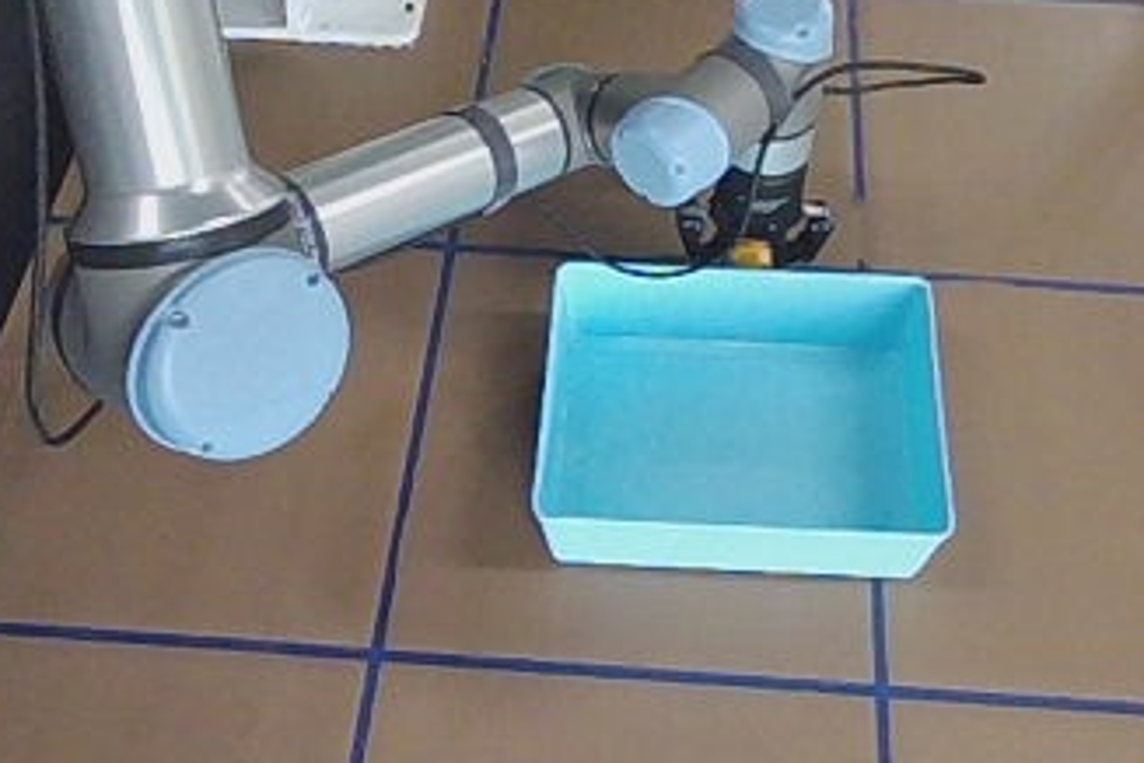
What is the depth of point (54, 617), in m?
1.039
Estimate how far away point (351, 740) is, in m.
0.984
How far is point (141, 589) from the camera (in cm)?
105.6
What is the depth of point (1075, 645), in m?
1.030
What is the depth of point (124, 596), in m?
1.054
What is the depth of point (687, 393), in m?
1.151
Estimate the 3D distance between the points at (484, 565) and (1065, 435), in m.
0.518
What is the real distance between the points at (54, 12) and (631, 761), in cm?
66.4
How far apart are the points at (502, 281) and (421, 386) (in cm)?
13.4
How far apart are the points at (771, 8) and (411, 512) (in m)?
0.509
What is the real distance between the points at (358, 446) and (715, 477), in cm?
31.2
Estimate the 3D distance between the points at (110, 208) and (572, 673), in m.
0.542
